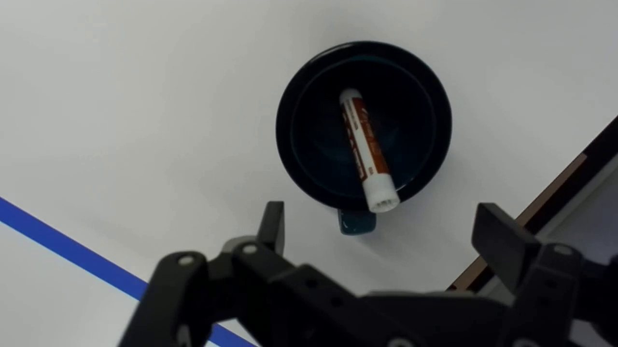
### is there a marker here
(Y/N)
Y.

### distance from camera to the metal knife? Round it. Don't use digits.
Can't see any metal knife.

### Check whether pixel (197, 20) lies at a greater depth than pixel (367, 198). (Y/N)
Y.

### how far away is pixel (560, 63) from the camera in this shot
A rough figure will do. Don't use digits.
Two hundred seventy-four millimetres.

